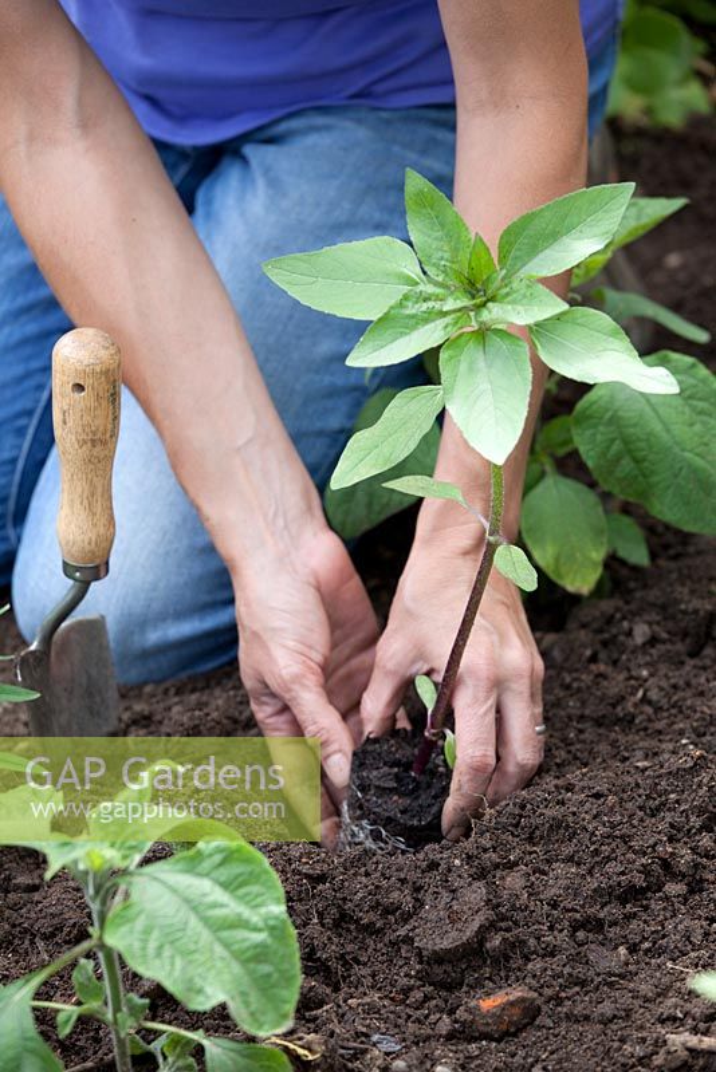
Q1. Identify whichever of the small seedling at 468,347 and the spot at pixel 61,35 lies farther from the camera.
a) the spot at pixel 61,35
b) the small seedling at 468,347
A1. a

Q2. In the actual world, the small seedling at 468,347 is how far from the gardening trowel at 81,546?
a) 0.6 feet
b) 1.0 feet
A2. b

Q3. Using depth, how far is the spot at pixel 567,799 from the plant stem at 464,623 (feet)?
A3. 0.4 feet

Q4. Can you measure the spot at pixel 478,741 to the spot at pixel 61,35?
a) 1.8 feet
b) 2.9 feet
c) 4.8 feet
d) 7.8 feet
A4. a

